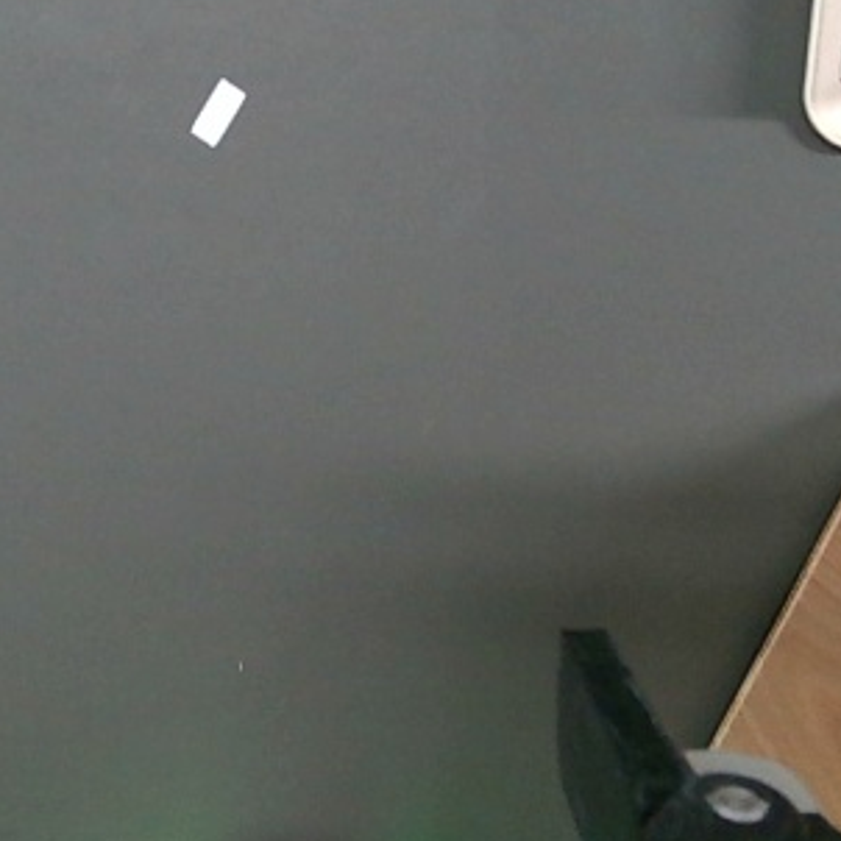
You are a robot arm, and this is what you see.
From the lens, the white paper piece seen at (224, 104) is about 25.4 in away.
